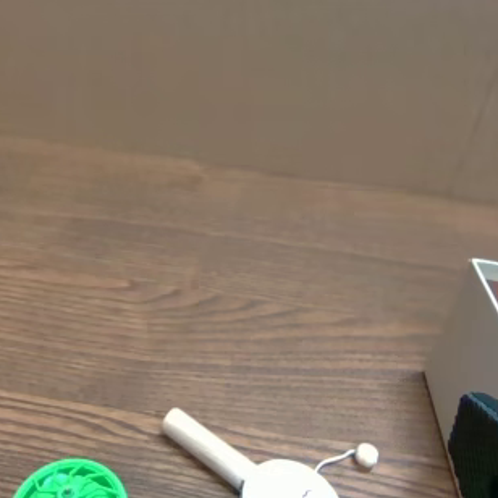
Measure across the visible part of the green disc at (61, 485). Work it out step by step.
Real span ≈ 4.4 cm
Opposite edges: (21, 485), (122, 485)
Span in pixels = 122 − 21 = 101 px
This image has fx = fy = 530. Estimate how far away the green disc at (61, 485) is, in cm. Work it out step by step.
Depth = focal length × real span / span in pixels = 530 × 4.4 / 101 = 23.1 cm
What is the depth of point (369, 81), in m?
0.556
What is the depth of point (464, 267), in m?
0.479
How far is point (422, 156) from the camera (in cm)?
59.0
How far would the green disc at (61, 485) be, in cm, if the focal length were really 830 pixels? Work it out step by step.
Depth = focal length × real span / span in pixels = 830 × 4.4 / 101 = 36.2 cm
